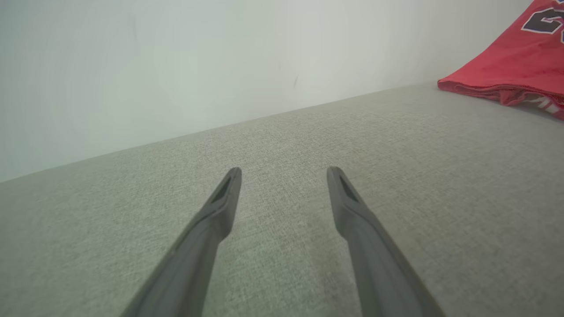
At what distance from the camera does the spot at <124, 13> appear? I need it in metres. No need to be exact. 0.32 m.
What's the camera's distance to the pale wall at pixel <220, 57>? I need it in metres. No need to be exact. 0.39 m.
How far away from the viewer does the spot at <392, 189> sit? I need it in metres. No need to be exact. 0.15 m.
Give the depth of the spot at <293, 171> relative to the camera. I need it in metres. No need to be exact. 0.17 m.
what is distance of the spot at <262, 195> to the camera
I need it in metres. No need to be exact. 0.15 m.
Is the spot at <133, 246> nearer to the camera than the spot at <156, 127>, or the other way round? The spot at <133, 246>.
